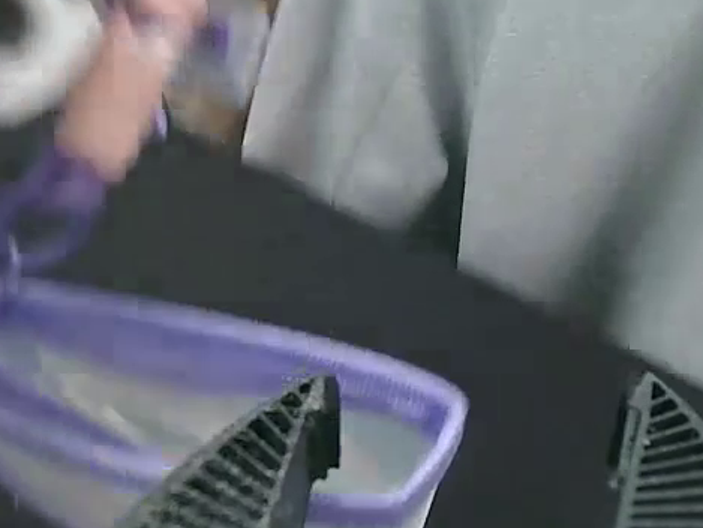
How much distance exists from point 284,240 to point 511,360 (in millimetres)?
198

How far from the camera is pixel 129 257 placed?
49.5 centimetres

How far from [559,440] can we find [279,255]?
0.24 metres

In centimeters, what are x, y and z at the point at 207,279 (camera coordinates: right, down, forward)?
(-10.0, 1.1, 48.3)

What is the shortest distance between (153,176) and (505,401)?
0.35m

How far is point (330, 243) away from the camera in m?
0.53

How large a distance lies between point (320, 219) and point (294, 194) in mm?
42

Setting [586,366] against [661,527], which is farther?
[586,366]

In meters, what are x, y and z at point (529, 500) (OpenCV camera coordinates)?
(0.096, 0.127, 0.359)

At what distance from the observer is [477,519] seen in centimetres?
34.7

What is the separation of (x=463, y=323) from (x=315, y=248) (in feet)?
0.43

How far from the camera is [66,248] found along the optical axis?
0.50 meters

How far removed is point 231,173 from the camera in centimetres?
59.8

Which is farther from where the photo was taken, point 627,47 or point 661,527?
point 627,47

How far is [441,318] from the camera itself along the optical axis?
472mm

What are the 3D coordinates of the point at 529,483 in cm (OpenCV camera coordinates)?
(9.8, 12.0, 36.7)

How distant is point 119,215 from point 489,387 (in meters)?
0.31

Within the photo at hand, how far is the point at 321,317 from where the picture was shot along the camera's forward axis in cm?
46.2

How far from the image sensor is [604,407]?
1.365 feet

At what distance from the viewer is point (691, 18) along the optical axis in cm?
44.2
